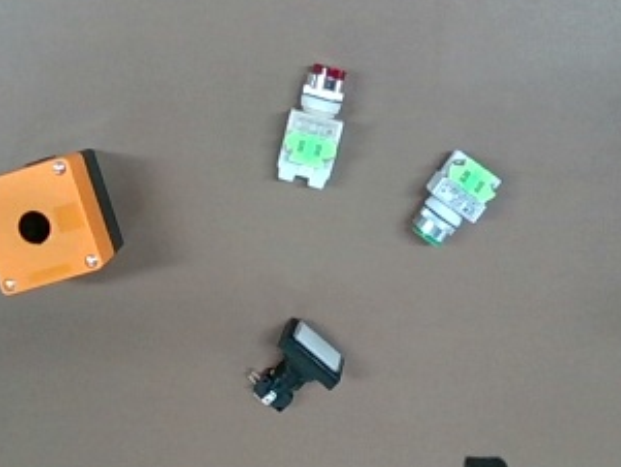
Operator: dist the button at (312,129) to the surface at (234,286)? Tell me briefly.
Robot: About 13.2 cm.
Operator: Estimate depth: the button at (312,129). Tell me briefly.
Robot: About 53.6 cm from the camera.
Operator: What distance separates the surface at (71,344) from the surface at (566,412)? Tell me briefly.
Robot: Roughly 37.1 cm.
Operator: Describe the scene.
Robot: Several electrical parts are spread out on a plain brownish-grey surface. There are two pale switch bodies with bright green labels, a black part with a light rectangular face, and an orange box with a round hole. A small dark shape is partly visible at the bottom edge.
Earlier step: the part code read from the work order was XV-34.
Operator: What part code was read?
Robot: The part code read from the work order was XV-34.
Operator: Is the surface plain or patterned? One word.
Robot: Plain
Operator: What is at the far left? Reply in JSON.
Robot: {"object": "orange box with a round hole"}
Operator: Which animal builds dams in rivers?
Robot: The beaver
